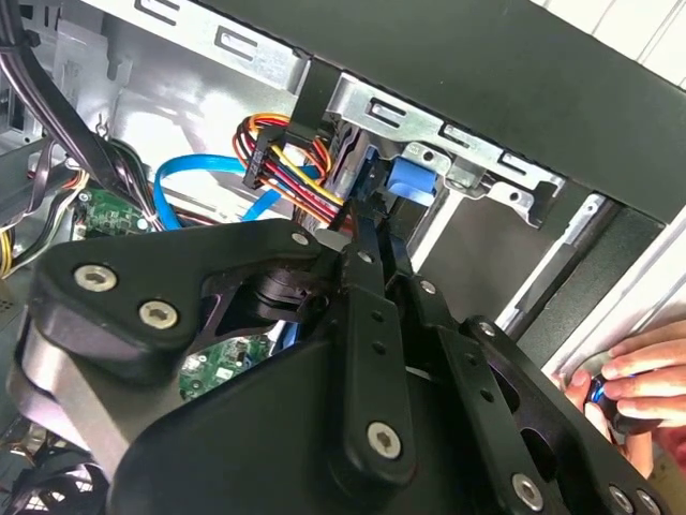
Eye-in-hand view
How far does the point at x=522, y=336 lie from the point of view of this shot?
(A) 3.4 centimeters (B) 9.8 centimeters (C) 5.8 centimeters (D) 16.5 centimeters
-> D
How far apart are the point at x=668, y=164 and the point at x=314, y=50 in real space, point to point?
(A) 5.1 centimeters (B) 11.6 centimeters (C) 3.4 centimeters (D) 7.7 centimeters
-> B
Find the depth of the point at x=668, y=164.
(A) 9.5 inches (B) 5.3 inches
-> B
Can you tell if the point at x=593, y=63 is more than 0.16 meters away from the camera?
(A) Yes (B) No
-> B
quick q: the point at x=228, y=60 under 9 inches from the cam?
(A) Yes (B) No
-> A
